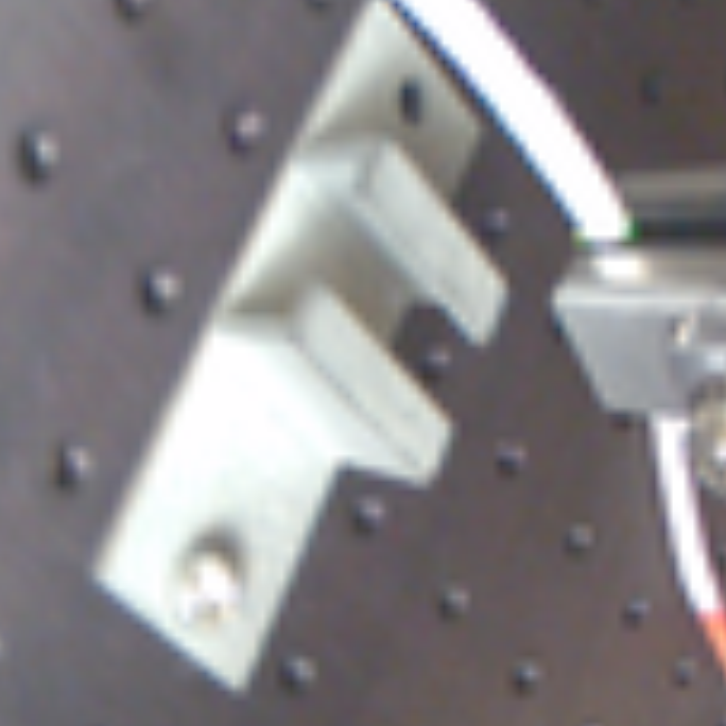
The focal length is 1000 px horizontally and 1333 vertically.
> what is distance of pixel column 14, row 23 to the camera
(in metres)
Depth: 0.139 m.
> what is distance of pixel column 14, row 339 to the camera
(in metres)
Depth: 0.142 m.
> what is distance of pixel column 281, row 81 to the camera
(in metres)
Depth: 0.165 m.
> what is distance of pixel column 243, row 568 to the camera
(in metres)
Depth: 0.162 m.
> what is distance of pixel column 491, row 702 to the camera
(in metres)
Depth: 0.198 m.
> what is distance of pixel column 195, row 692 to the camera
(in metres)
Depth: 0.161 m.
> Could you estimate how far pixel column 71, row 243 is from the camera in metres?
0.146 m from the camera.
